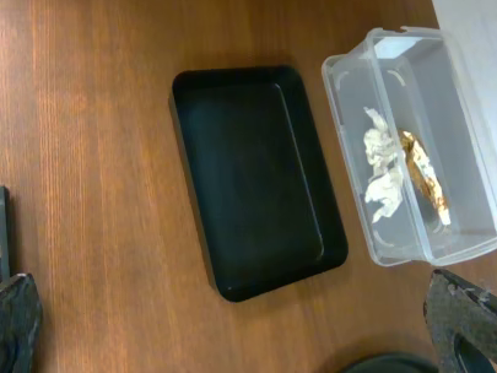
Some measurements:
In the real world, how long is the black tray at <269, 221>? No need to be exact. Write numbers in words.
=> Twenty-eight centimetres
